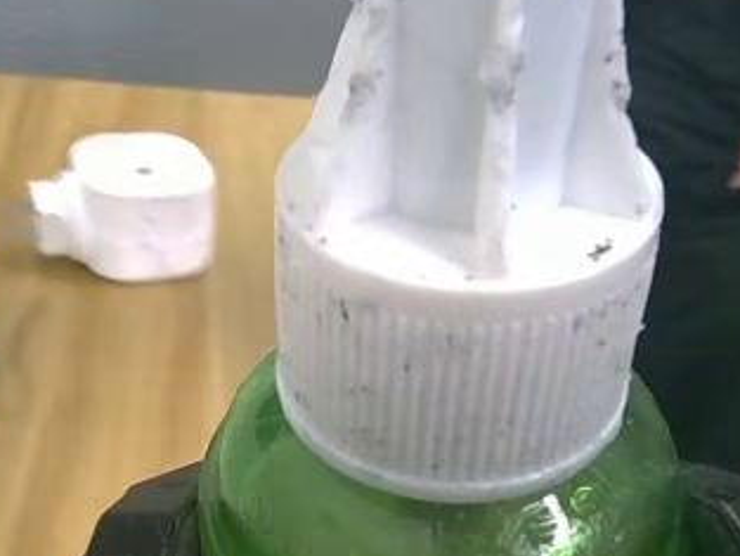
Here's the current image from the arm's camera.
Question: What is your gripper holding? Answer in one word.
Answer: Bottle

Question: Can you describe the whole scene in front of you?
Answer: A green bottle with a dirty white ribbed top fills much of the view, with dark gripper parts on either side of it. Behind it, a small white plastic device with rounded corners rests on a light wood-coloured surface. The background is grey at the top left and dark on the right.

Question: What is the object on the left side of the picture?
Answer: It is a small white plastic device with rounded corners and what look like metal prongs, like a plug-in adapter.

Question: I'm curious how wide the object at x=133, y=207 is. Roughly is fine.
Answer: about 3 in

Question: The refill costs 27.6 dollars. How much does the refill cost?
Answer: The refill costs 27.6 dollars.

